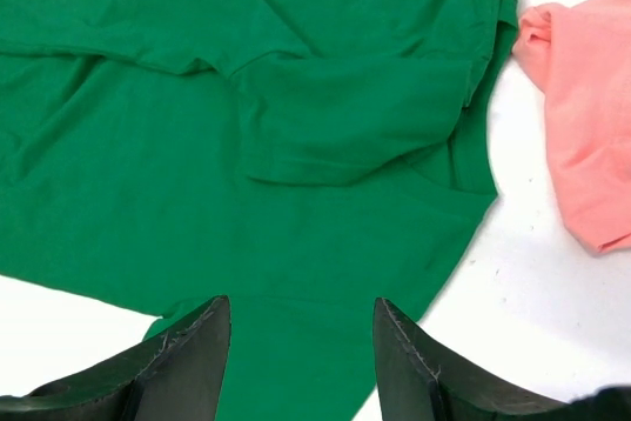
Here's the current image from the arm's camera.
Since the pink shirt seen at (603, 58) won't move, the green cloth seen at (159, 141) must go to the right in the image to meet it.
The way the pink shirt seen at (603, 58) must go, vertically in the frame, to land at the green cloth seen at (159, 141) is down.
